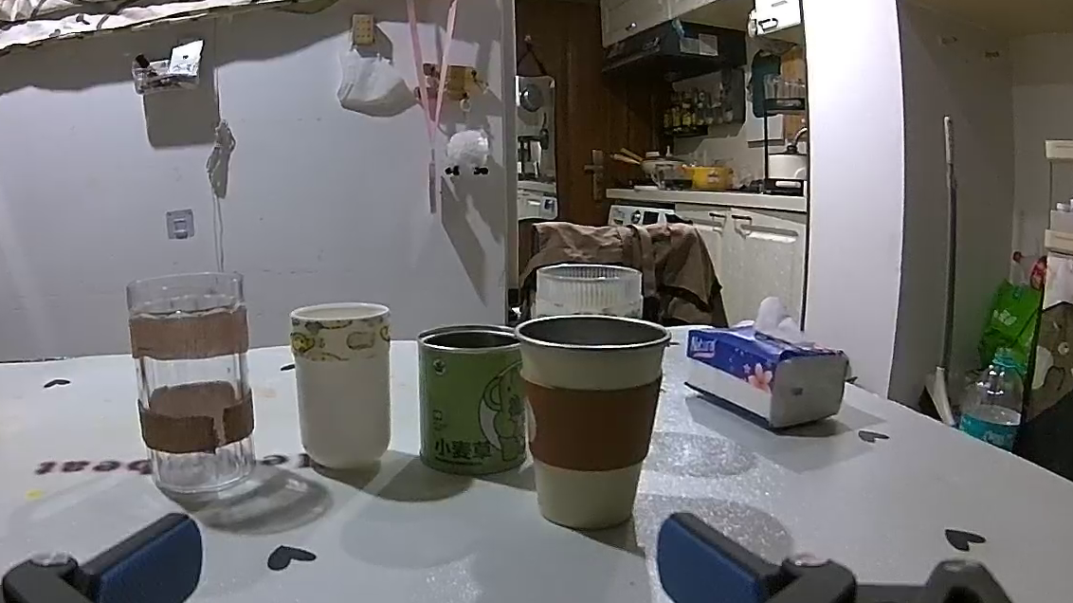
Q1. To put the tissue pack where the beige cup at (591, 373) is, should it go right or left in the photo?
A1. left

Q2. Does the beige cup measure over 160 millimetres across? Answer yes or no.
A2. no

